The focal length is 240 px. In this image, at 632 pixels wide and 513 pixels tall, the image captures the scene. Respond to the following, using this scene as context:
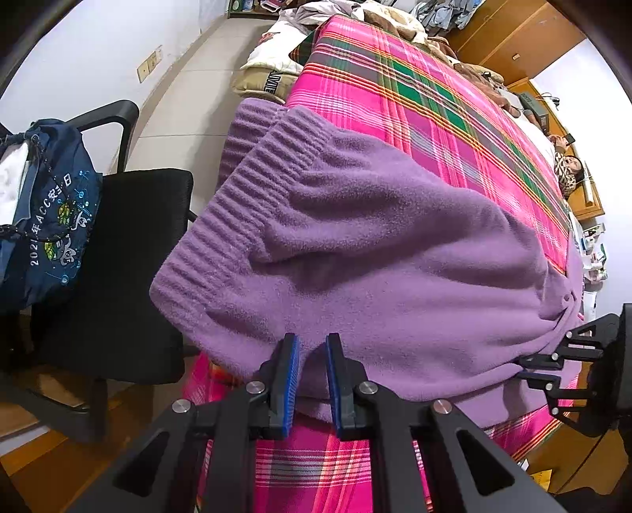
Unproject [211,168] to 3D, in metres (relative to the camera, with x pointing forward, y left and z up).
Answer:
(0.820, 0.396, 0.424)

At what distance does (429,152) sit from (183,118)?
3.697 feet

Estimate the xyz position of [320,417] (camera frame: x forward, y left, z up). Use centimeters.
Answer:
(12.0, -0.4, -7.8)

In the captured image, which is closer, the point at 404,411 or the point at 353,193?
the point at 404,411

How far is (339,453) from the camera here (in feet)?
0.40

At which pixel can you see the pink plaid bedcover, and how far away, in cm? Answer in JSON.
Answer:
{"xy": [434, 118], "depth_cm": 21.2}

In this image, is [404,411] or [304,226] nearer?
[404,411]

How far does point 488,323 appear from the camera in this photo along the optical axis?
0.484ft

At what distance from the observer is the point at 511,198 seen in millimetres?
231

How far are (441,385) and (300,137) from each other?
174 millimetres

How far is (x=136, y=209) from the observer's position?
36.6 cm

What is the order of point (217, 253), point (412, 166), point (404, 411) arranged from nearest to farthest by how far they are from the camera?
point (404, 411) < point (217, 253) < point (412, 166)

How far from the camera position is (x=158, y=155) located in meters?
0.77

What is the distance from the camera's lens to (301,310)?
0.12m

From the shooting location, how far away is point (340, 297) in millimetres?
128

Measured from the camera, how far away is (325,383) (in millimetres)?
119

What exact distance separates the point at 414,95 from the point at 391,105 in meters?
0.07

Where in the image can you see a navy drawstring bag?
(47, 213)

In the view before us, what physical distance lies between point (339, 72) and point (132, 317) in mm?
472
